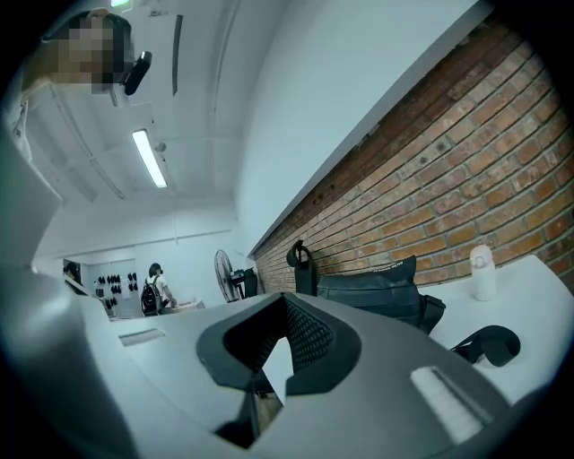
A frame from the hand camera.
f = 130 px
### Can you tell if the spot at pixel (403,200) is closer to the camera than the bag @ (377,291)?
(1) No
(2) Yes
(1) No

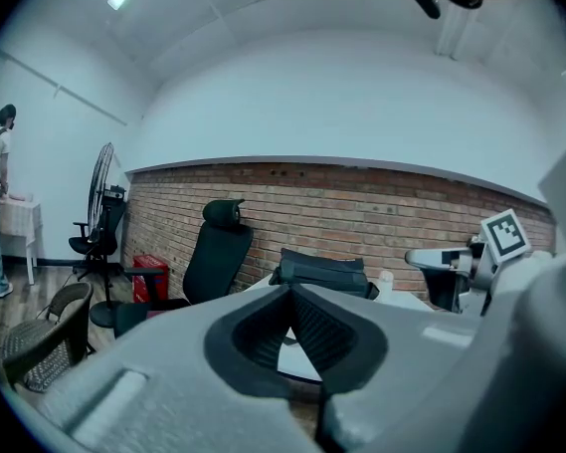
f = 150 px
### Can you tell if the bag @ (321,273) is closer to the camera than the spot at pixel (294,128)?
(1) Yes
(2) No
(1) Yes

